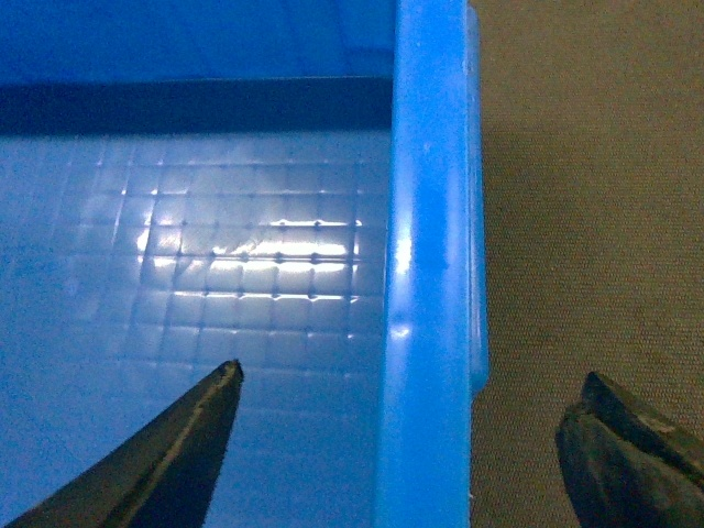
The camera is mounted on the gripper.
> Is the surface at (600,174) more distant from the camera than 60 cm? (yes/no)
No
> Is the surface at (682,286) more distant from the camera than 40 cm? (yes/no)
No
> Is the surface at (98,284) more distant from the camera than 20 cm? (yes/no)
Yes
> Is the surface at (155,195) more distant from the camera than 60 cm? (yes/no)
No
